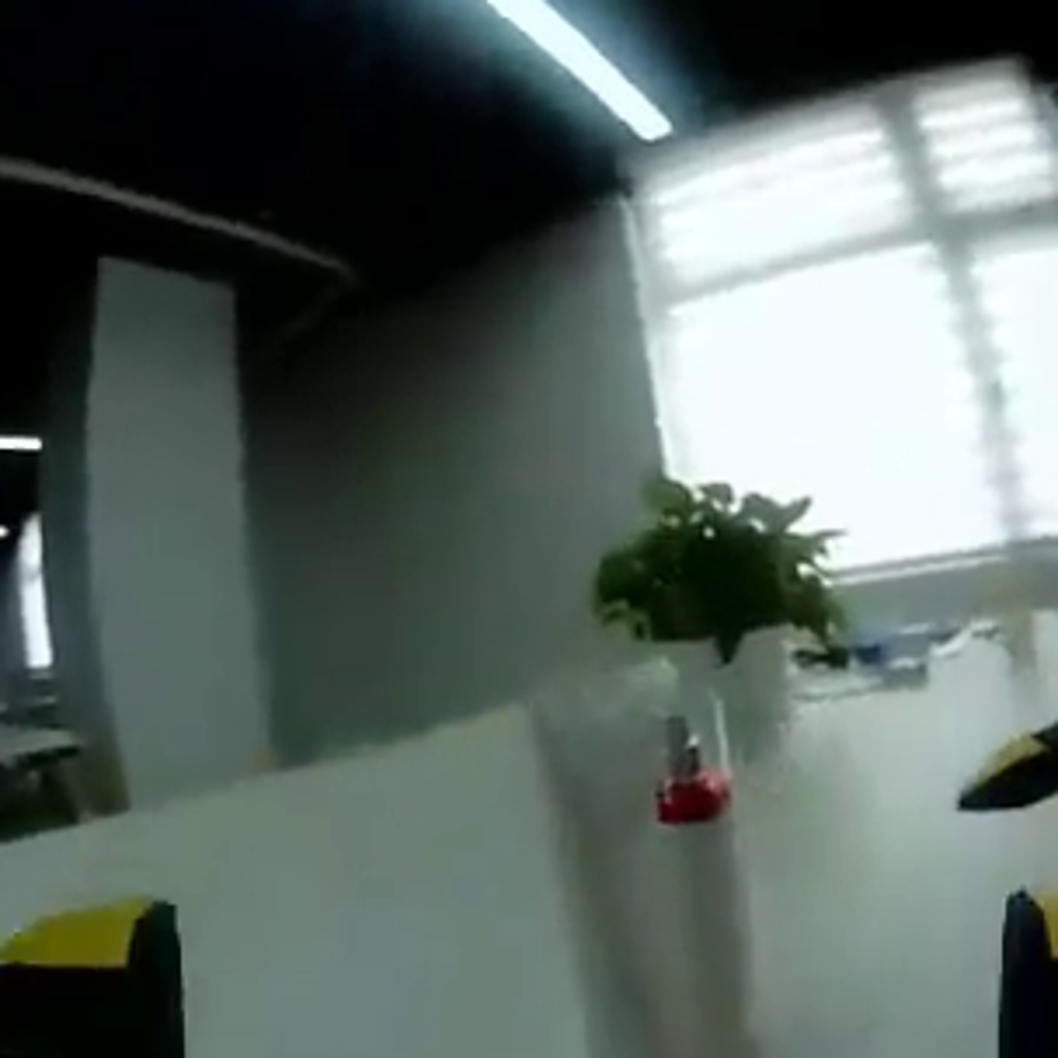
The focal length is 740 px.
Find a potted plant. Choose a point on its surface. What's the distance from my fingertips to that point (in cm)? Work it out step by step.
Where the fingertips would meet: at (562, 857), depth ≈ 12.4 cm
Potted plant: at (718, 579), depth ≈ 100.2 cm
Ahead = object depth - fingertip depth = 100.2 - 12.4 = 87.8 cm
Right of the fingertips ≈ 19.6 cm
Down from the fingertips ≈ -4.1 cm
Straight-line distance = √(ahead² + right² + down²) = √(87.8² + 19.6² + (-4.1)²) = 90.1 cm
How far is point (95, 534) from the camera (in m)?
2.266
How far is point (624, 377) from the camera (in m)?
2.661
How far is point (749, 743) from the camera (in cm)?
88.3
